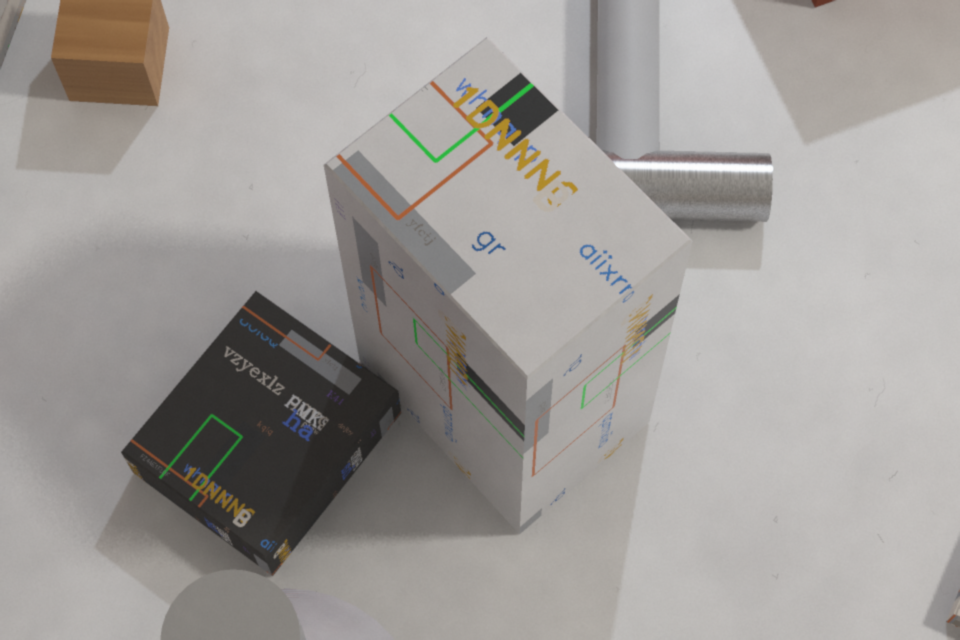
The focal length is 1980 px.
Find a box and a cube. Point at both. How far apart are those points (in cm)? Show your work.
Box: pixel (263, 432), depth ≈ 72.8 cm
Cube: pixel (111, 50), depth ≈ 77.6 cm
Offset across the image ≈ 16.0 cm
Depth offset = 77.6 - 72.8 = 4.8 cm
Total distance = √(offset across the image² + depth offset²) = √(16.0² + 4.8²) = 16.7 cm
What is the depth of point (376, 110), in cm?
80.6
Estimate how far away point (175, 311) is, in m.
0.775
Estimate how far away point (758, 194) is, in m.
0.766
